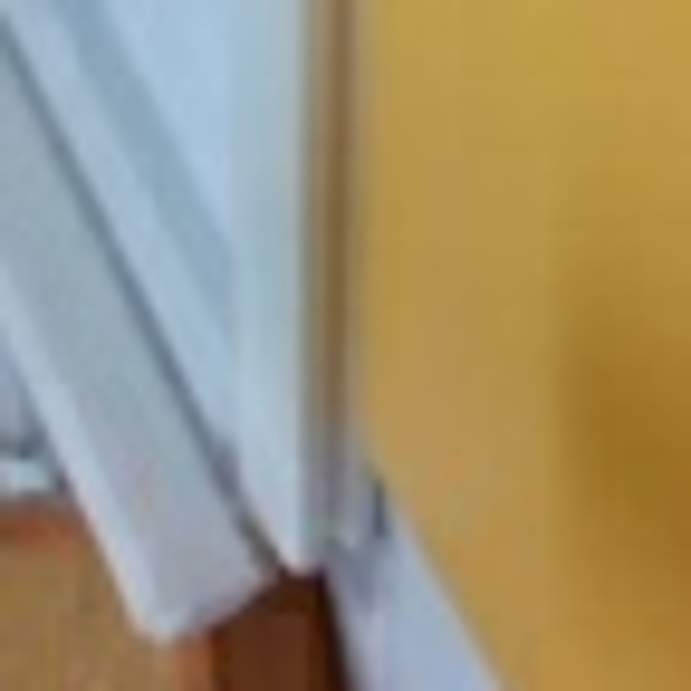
> Depth of pixel x=590, y=417 from the viewer?
7.8 cm, roughly.
> Tell me how far into the scene pixel x=148, y=196 sits, measured from the camera.
That's 13.6 cm.
> Find out if pixel x=23, y=148 is farther than 8.3 cm from the camera
Answer yes or no.
yes
> Which has the larger depth value, pixel x=523, y=513 or pixel x=139, y=686?
Pixel x=139, y=686.
> Pixel x=43, y=340 — depth?
Somewhere near 13.1 cm.
